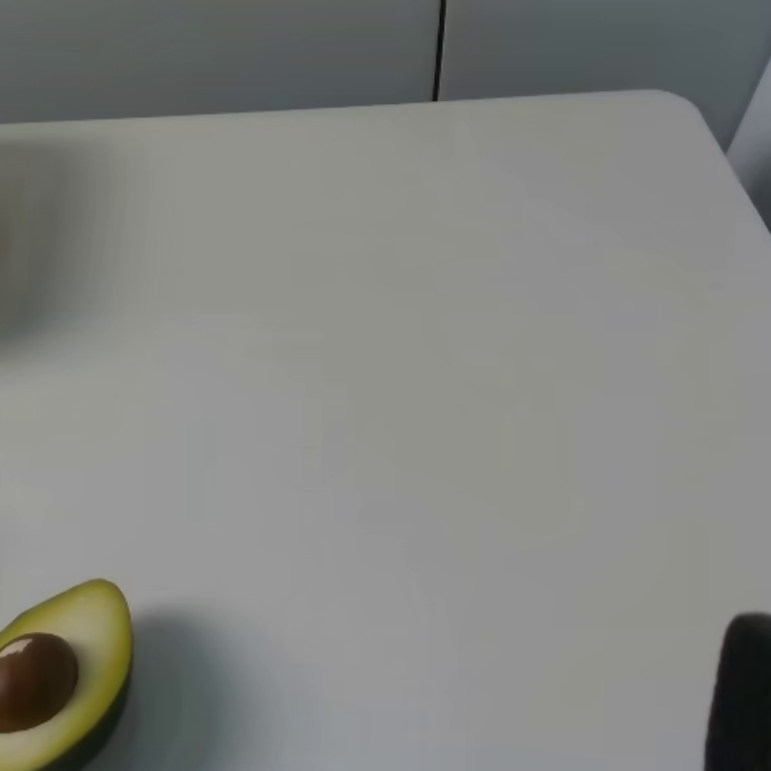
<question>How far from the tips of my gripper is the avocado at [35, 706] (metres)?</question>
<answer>0.255</answer>
